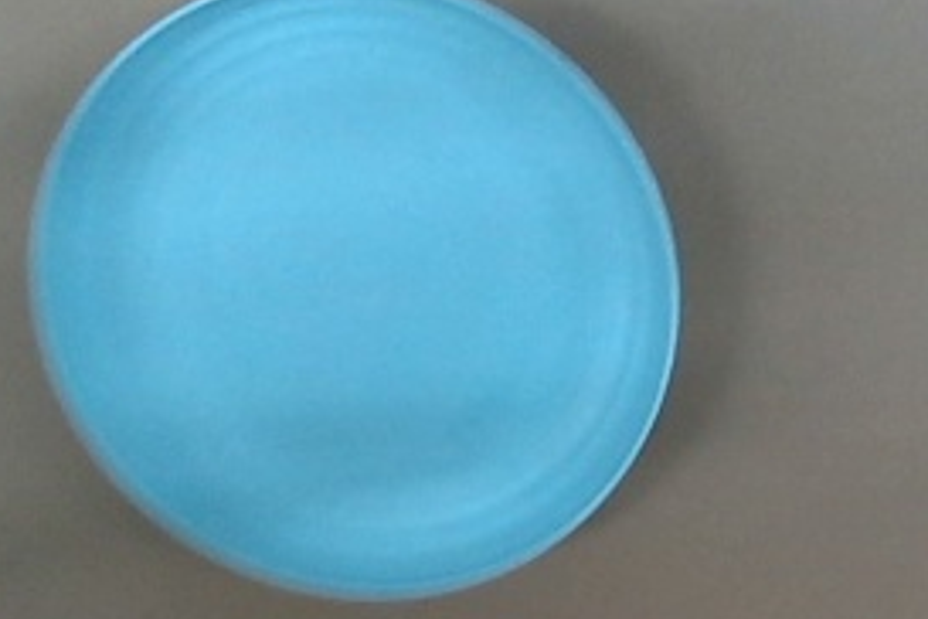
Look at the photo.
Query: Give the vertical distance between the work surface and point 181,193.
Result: Relative to the work surface, the height of point 181,193 is 0.0 cm.
